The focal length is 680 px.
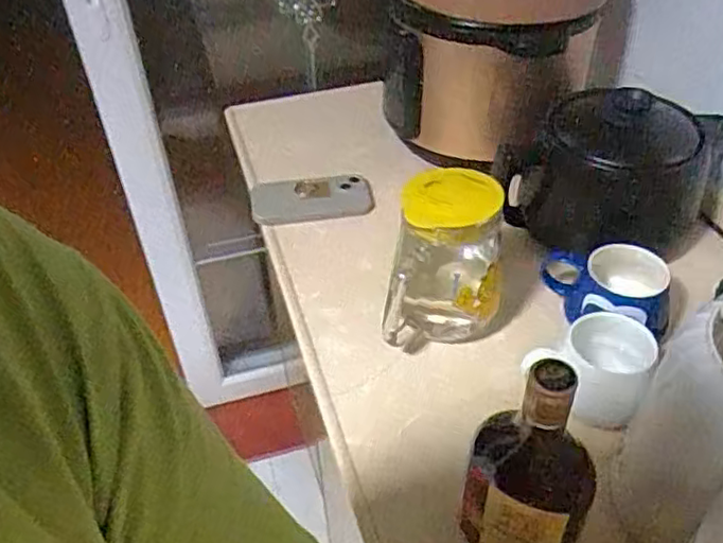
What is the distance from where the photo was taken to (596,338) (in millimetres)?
650

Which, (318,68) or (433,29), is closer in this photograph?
(433,29)

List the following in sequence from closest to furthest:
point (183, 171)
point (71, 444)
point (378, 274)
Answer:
point (71, 444) → point (378, 274) → point (183, 171)

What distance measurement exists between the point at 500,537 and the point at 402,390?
0.675 feet

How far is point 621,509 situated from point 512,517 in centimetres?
13.5

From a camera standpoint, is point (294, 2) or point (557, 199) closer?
point (557, 199)

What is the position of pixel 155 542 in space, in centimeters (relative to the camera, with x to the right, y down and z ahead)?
(-6.1, 8.0, 20.1)

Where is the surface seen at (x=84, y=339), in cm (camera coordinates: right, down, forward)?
(-7.8, 1.9, 19.1)

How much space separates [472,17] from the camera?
80.6 centimetres

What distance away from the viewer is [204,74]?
56.40 inches

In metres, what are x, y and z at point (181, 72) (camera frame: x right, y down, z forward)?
(-0.391, -0.433, 1.479)

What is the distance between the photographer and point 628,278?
71.8 cm

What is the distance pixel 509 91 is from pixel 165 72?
3.142 ft

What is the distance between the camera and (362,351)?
716mm

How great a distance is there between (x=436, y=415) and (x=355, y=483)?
4.05 inches

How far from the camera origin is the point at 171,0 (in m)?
1.391

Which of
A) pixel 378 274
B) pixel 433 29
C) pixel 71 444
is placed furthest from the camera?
pixel 433 29

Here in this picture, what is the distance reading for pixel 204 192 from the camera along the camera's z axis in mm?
1580

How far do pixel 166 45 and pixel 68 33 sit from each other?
51.9 centimetres

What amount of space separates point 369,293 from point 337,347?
91 millimetres

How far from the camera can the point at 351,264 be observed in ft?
2.709

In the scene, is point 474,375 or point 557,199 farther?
point 557,199

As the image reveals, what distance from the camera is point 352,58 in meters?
1.076
